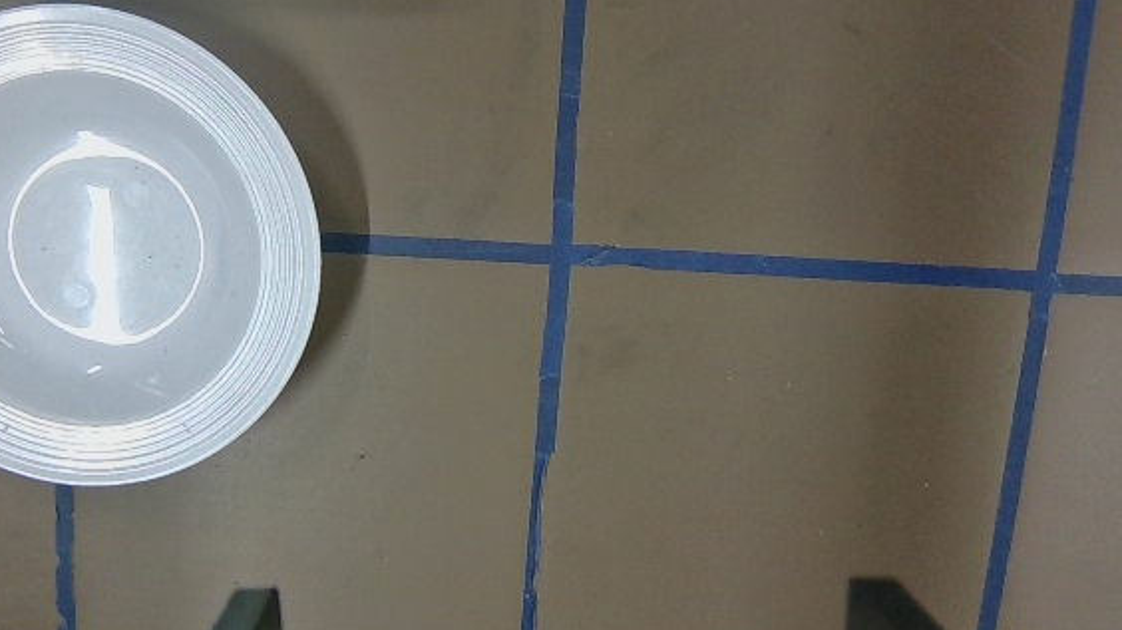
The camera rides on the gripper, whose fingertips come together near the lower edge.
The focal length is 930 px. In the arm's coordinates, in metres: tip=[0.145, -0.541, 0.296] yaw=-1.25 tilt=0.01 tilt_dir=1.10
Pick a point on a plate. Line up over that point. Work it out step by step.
Plate: at (84, 249)
Where the gripper would land: (522, 326)
Gap right in the picture ≈ -0.211 m
Gap up in the picture ≈ 0.044 m
Picture right, in the arm's axes = (cos(yaw), sin(yaw)) = (cos(-1.25), sin(-1.25)) = (0.315, -0.949)
Picture up, in the arm's axes = (-sin(yaw), cos(yaw)) = (0.949, 0.315)
Move = gap right × picture right + gap up × picture up = -0.211 × (0.315, -0.949) + 0.044 × (0.949, 0.315) = (-0.025, 0.214) m
Goal = tip + move = (0.145, -0.541) + (-0.025, 0.214) = (0.120, -0.327) m
Length of the move = √((-0.025)² + 0.214²) = 0.215 m
Lined up already (within 0.02 m)? 0.215 ≥ 0.02, so no
